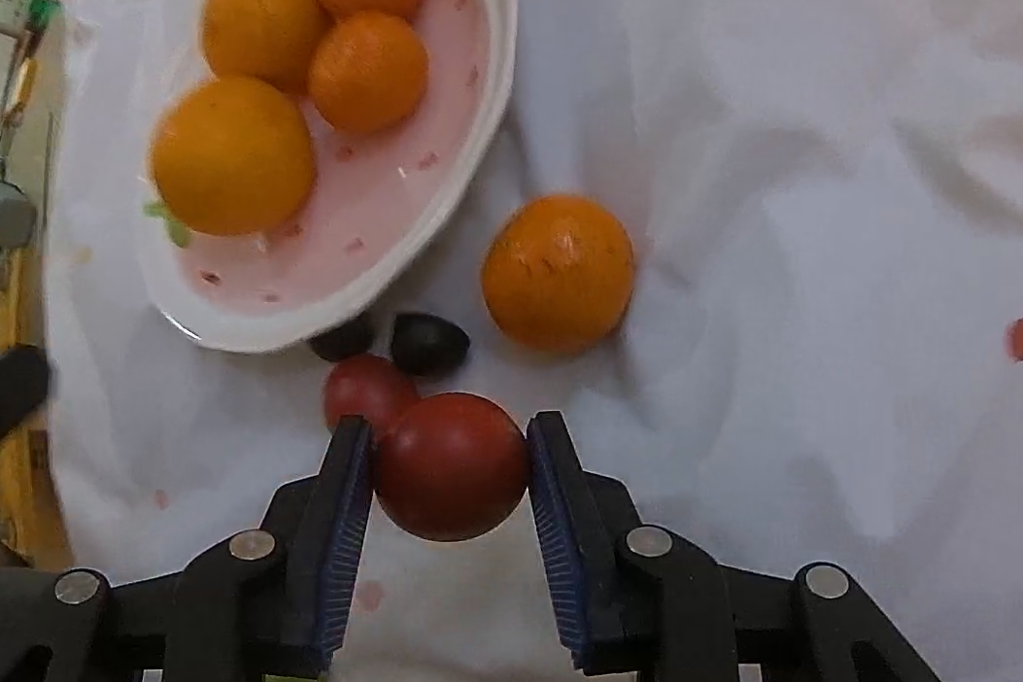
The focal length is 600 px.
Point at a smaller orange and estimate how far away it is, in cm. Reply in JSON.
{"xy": [368, 74], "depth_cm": 19.3}
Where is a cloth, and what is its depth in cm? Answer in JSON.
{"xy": [887, 21], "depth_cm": 12.6}
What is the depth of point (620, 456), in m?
0.149
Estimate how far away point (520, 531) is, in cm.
15.6
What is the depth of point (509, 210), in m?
0.188
